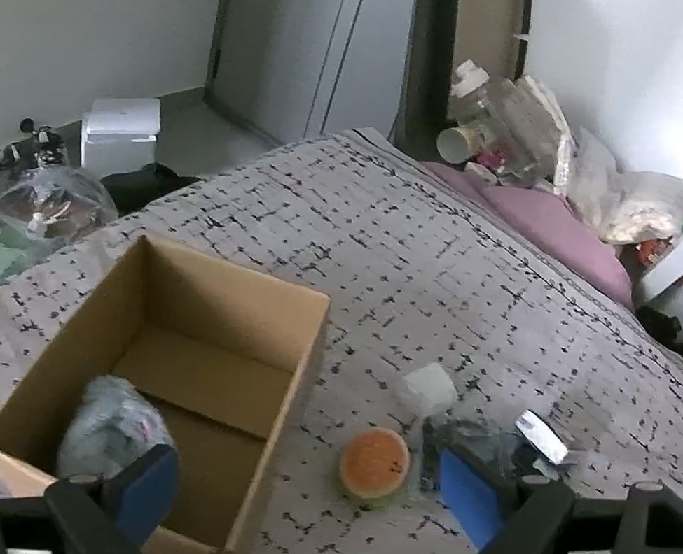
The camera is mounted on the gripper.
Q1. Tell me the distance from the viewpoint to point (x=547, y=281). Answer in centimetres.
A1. 58.8 centimetres.

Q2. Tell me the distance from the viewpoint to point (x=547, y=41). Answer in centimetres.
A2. 94.5 centimetres.

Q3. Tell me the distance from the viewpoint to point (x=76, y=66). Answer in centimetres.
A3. 118.0 centimetres.

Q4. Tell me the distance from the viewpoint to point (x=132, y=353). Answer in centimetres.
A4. 38.1 centimetres.

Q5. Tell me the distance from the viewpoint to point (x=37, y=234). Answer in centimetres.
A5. 95.7 centimetres.

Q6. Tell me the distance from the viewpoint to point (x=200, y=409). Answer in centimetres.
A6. 36.0 centimetres.

